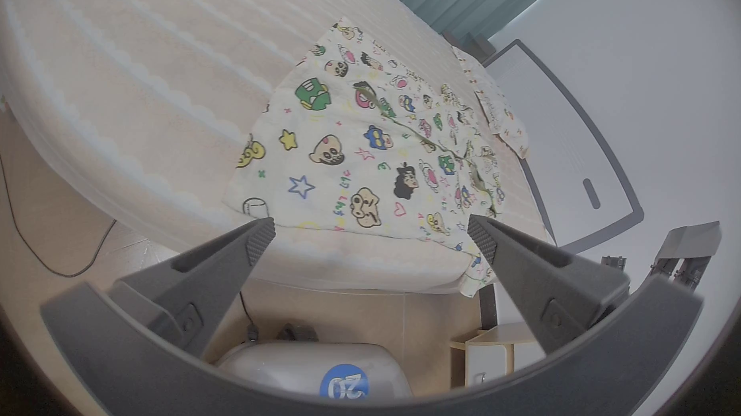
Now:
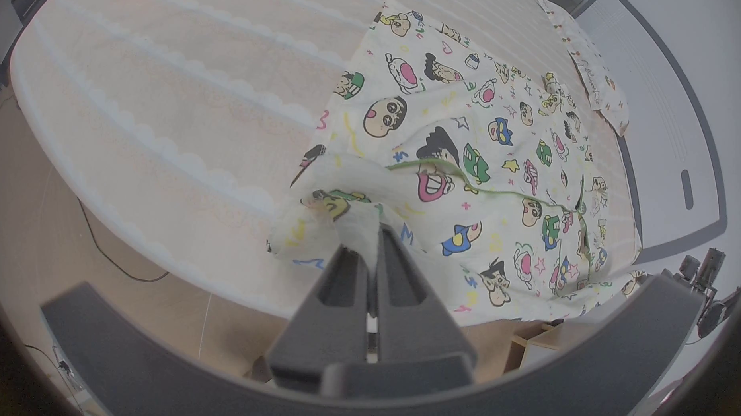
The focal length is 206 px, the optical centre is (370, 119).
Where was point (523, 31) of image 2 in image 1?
[434, 69]
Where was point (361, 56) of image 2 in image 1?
[307, 60]
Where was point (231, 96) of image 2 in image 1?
[215, 62]
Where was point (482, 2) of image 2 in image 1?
[402, 44]
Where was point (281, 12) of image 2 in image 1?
[253, 18]
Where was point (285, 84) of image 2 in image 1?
[254, 64]
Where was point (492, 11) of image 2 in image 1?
[409, 51]
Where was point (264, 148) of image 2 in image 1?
[237, 99]
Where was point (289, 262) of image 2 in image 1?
[248, 178]
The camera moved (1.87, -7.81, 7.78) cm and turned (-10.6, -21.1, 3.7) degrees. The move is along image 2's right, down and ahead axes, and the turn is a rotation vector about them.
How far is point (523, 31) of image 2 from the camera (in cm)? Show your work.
In image 1: (434, 69)
Lens distortion: too large to triangulate
Depth by eye ≈ 49.7 cm
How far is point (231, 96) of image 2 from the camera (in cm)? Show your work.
In image 1: (215, 62)
Lens distortion: too large to triangulate
Depth by eye ≈ 16.1 cm
